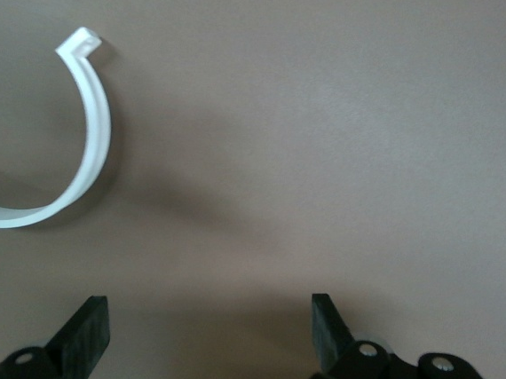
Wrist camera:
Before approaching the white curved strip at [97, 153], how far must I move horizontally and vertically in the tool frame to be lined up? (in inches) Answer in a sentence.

The in-plane displacement from the gripper axis to the white curved strip at [97, 153] amounts to 3.5 inches to the left and 2.7 inches up.

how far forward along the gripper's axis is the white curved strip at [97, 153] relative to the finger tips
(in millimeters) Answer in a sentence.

The approach depth from the fingertips to the white curved strip at [97, 153] is about 94 millimeters.

